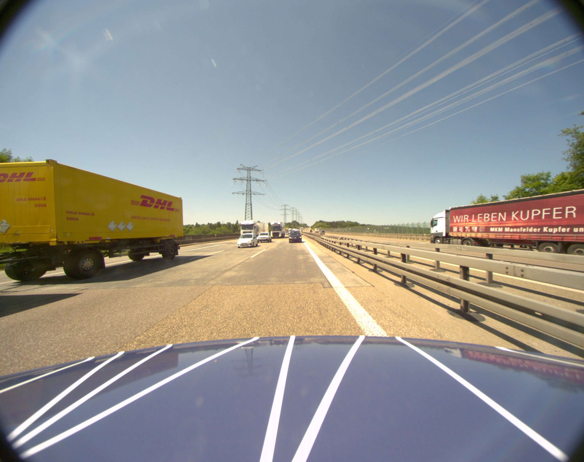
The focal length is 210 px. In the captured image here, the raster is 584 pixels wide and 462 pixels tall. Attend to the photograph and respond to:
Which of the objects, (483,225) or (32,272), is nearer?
(32,272)

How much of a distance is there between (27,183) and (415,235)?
48992 mm

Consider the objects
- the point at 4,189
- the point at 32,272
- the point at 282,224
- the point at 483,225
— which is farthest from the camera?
the point at 282,224

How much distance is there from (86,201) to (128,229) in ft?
6.86

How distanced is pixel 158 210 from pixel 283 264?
25.4 feet

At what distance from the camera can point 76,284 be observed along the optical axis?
24.2 ft

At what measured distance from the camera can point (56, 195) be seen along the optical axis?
6.63 m

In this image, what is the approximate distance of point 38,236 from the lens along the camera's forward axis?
6584mm

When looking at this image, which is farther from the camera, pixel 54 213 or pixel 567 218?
pixel 567 218

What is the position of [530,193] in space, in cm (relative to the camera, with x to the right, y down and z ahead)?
(2719, -457, 2348)

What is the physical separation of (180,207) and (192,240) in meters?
17.5

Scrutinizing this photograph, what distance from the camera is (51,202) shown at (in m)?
6.55

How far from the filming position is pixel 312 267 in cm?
935

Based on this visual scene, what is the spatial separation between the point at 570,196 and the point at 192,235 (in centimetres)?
3745

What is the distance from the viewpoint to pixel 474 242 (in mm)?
17898

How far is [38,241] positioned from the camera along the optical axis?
259 inches

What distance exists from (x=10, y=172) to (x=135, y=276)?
4869 mm

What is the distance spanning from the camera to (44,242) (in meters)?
6.57

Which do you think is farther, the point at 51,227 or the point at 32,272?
the point at 32,272

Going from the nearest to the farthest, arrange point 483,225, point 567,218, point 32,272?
point 32,272 → point 567,218 → point 483,225

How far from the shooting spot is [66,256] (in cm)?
700

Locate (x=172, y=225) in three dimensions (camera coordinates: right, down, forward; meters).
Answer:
(-7.52, -0.51, 12.76)

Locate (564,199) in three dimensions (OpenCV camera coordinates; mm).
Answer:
(15683, -1949, 11870)
